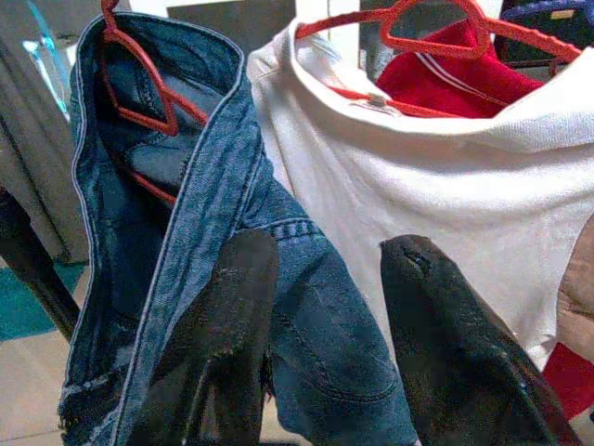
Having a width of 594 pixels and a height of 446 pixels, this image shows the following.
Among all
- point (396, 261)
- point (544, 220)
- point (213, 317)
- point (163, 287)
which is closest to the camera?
point (213, 317)

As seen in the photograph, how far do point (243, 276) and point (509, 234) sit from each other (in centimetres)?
26.1

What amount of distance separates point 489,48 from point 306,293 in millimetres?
269

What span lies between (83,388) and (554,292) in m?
0.339

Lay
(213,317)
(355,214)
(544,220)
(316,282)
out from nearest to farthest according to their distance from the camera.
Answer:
(213,317), (316,282), (544,220), (355,214)

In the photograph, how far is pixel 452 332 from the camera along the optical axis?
6.5cm

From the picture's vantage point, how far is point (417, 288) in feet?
0.251

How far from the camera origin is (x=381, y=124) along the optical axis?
27.8 centimetres

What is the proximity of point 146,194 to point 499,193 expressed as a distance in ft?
0.854

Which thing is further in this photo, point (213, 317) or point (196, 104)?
point (196, 104)

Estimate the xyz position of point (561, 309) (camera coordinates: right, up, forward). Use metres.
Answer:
(0.197, -0.068, 0.289)

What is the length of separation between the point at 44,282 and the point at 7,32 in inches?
33.55

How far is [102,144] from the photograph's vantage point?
27.5 cm

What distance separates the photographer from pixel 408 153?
0.922 feet

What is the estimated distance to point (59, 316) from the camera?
34.0 cm

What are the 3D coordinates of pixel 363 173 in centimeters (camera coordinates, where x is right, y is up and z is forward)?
(5.0, 4.0, 31.3)

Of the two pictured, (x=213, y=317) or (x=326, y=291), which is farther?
(x=326, y=291)

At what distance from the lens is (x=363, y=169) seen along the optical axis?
12.26 inches

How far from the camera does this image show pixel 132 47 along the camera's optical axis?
224mm

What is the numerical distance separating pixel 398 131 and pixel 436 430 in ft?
0.754

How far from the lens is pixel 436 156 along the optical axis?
10.65 inches

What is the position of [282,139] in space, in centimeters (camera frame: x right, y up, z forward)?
(-1.9, 7.4, 34.4)

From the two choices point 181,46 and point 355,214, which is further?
point 355,214
